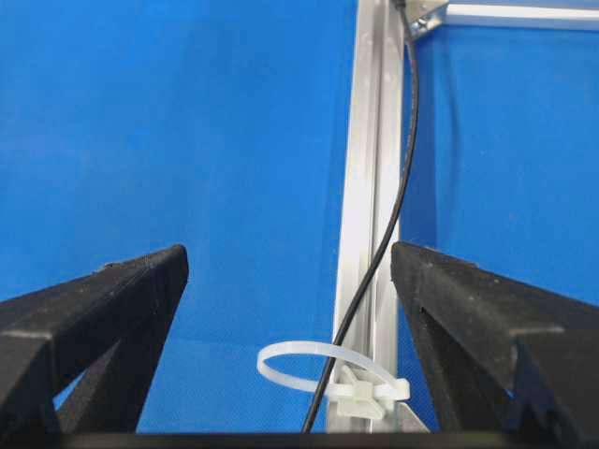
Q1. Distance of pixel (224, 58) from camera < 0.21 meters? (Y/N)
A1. N.

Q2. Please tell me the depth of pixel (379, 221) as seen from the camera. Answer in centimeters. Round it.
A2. Looks like 31 centimeters.

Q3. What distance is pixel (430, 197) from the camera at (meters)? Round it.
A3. Maybe 0.34 meters.

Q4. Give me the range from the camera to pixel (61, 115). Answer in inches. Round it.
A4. Roughly 15 inches.

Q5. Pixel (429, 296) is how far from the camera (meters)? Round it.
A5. It's roughly 0.13 meters from the lens.

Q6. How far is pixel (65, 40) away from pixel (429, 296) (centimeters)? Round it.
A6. Just about 37 centimeters.

